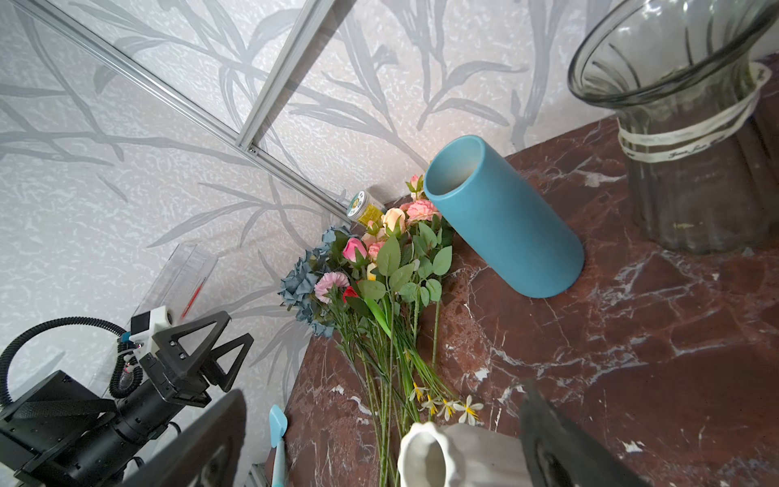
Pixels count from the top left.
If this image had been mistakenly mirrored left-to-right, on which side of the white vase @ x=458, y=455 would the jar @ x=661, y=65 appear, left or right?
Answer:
left
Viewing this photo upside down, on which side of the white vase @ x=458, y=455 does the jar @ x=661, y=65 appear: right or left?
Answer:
left
